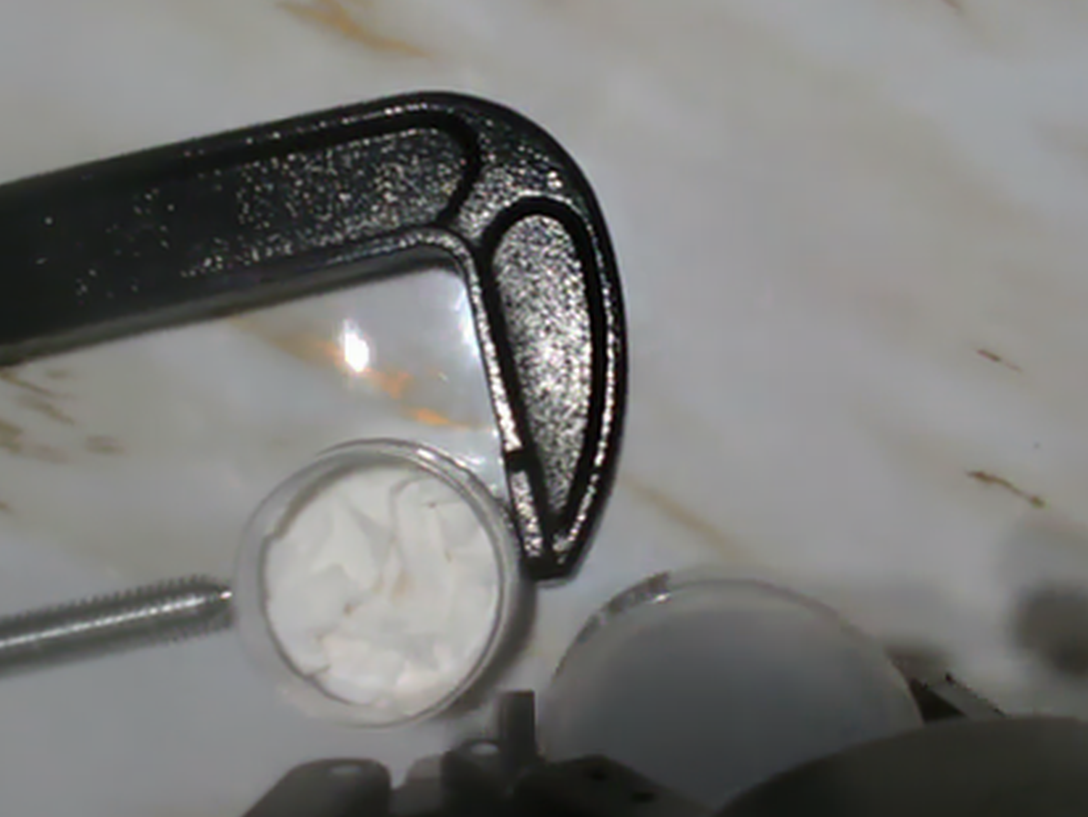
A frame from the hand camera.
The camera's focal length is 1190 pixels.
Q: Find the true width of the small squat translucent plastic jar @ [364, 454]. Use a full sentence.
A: From the image, the width of the small squat translucent plastic jar @ [364, 454] is estimated at 2.6 inches.
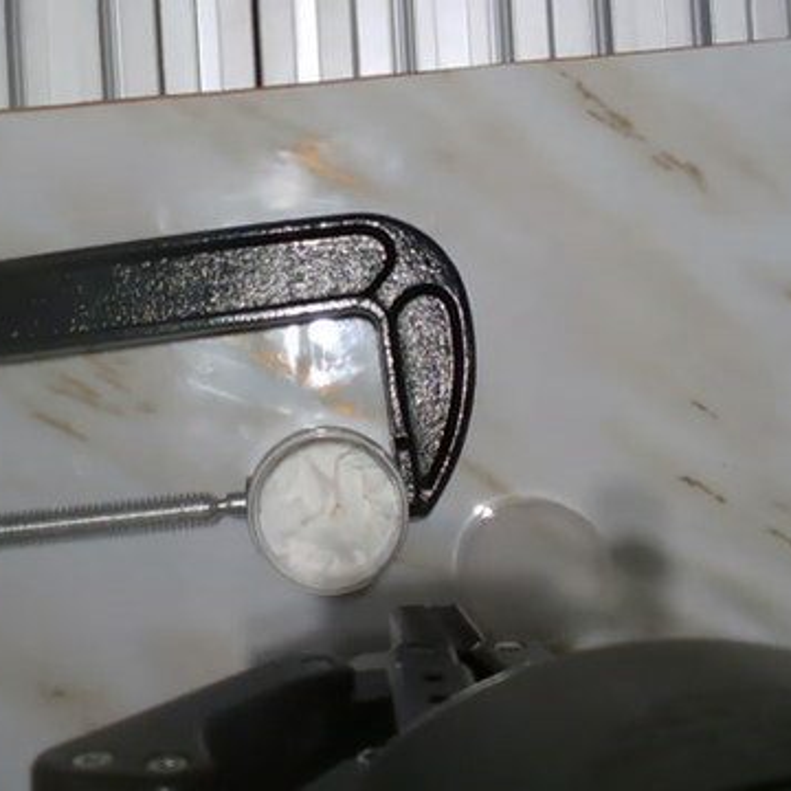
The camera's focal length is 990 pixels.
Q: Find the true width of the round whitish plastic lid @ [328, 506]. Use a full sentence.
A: From the image, the width of the round whitish plastic lid @ [328, 506] is estimated at 2.6 inches.
